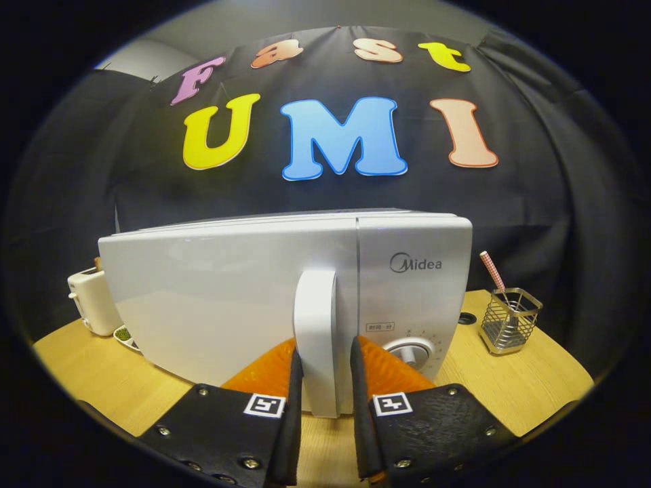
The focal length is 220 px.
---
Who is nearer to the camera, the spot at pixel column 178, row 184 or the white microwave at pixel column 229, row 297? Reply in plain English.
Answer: Of the spot at pixel column 178, row 184 and the white microwave at pixel column 229, row 297, the lower depth value goes to the white microwave at pixel column 229, row 297.
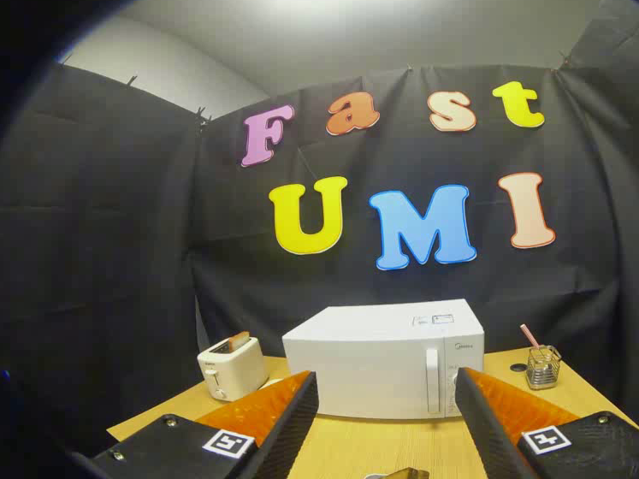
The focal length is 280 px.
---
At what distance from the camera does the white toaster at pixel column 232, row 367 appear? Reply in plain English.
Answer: In camera coordinates, the white toaster at pixel column 232, row 367 has a depth of 646 millimeters.
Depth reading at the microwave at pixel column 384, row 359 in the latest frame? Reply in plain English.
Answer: The microwave at pixel column 384, row 359 in the latest frame appears at a camera distance of 467 millimeters.
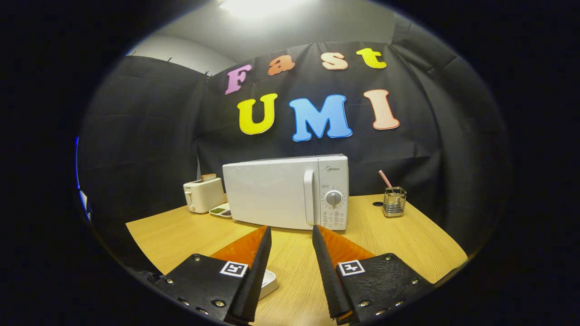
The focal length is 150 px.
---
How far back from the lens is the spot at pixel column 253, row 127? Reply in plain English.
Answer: From where the picture was taken, the spot at pixel column 253, row 127 is about 934 millimeters away.
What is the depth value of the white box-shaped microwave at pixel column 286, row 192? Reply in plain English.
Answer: Seen from the camera, the white box-shaped microwave at pixel column 286, row 192 lies at a depth of 407 millimeters.
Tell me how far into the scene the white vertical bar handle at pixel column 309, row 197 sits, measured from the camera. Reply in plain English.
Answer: In camera coordinates, the white vertical bar handle at pixel column 309, row 197 has a depth of 369 millimeters.
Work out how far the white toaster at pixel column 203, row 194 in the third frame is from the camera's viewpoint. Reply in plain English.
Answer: The distance from the camera to the white toaster at pixel column 203, row 194 in the third frame comes out to 591 millimeters.
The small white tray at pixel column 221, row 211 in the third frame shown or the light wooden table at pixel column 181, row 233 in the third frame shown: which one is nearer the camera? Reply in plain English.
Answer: Between the small white tray at pixel column 221, row 211 in the third frame shown and the light wooden table at pixel column 181, row 233 in the third frame shown, the one more in the foreground is the light wooden table.
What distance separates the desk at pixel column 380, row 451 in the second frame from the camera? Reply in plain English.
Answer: Relative to the camera, the desk at pixel column 380, row 451 in the second frame sits at a depth of 372 millimeters.
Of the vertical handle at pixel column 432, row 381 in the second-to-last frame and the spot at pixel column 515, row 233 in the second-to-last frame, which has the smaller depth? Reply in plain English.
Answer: In the depth comparison of the vertical handle at pixel column 432, row 381 in the second-to-last frame and the spot at pixel column 515, row 233 in the second-to-last frame, the closer one is the vertical handle at pixel column 432, row 381 in the second-to-last frame.
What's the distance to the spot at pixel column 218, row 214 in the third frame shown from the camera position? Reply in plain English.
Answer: Measured from the camera, the spot at pixel column 218, row 214 in the third frame shown is 565 millimeters away.
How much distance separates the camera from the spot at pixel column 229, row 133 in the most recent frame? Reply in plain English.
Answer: In camera coordinates, the spot at pixel column 229, row 133 in the most recent frame has a depth of 1002 millimeters.
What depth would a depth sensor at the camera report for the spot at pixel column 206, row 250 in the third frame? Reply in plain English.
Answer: From the look of it, the spot at pixel column 206, row 250 in the third frame is 290 millimeters from the camera.
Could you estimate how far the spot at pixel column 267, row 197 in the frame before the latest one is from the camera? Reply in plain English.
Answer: Looking through the camera, the spot at pixel column 267, row 197 in the frame before the latest one is about 1154 millimeters away.
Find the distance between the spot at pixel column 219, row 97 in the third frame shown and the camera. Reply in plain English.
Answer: The depth of the spot at pixel column 219, row 97 in the third frame shown is 1037 millimeters.
